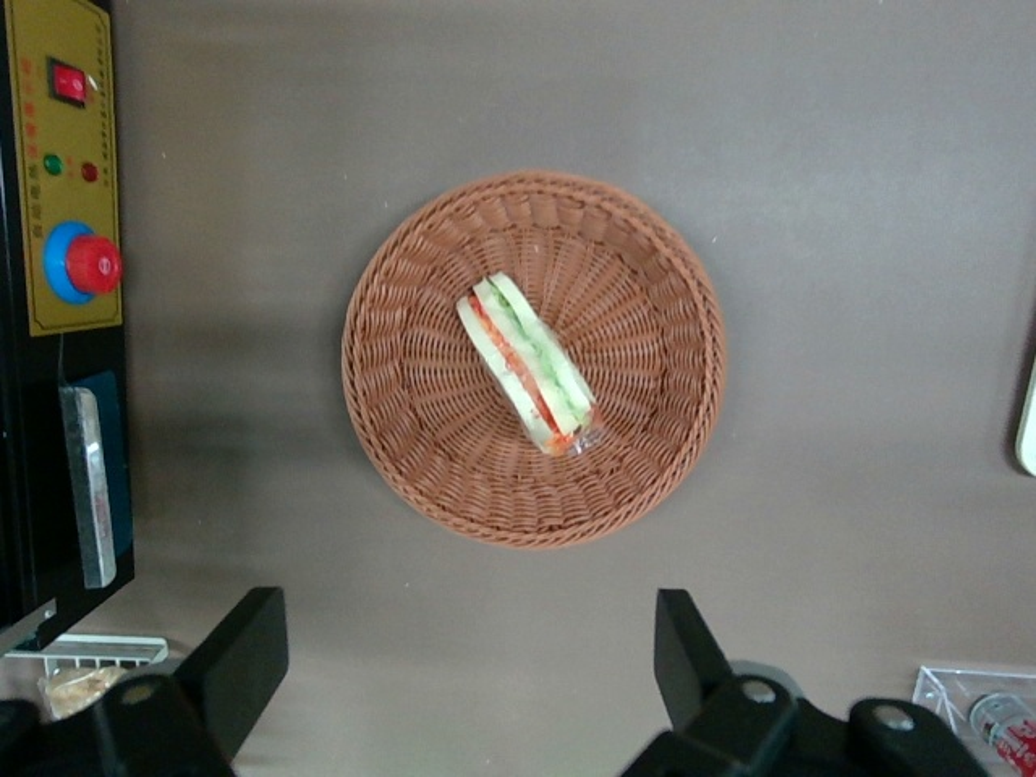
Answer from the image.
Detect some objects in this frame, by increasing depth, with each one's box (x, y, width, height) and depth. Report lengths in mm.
- black yellow control box: [0, 0, 133, 654], 465 mm
- wrapped sandwich: [456, 274, 145, 182], 477 mm
- brown wicker basket: [342, 172, 383, 377], 510 mm
- white plastic object: [6, 635, 164, 42], 587 mm

